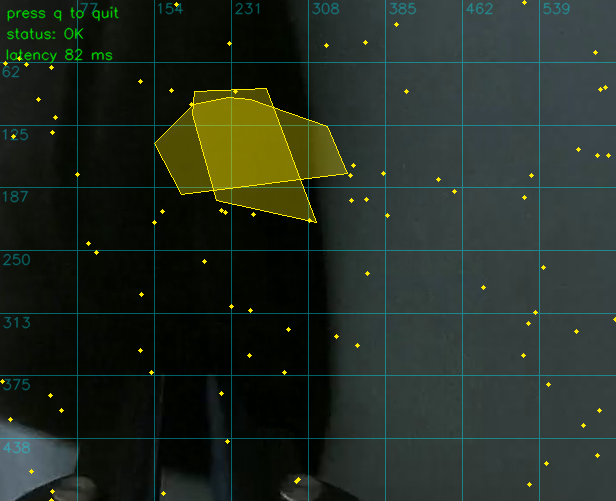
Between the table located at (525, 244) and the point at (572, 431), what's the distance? 4.5 cm
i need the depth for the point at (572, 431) Its depth is about 11.0 cm.
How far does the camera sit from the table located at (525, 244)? Somewhere near 12.5 cm.
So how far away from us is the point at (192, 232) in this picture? 13.2 cm.
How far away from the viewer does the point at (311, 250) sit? 14.4 cm.
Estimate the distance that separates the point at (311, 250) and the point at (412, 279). Close to 2.8 cm.
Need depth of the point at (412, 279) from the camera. 13.8 cm, roughly.
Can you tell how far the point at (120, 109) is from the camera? The camera is 13.0 cm from the point at (120, 109).
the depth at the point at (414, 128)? Estimated at 14.5 cm.
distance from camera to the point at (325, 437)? About 13.9 cm.
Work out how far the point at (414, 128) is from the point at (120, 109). Close to 7.9 cm.
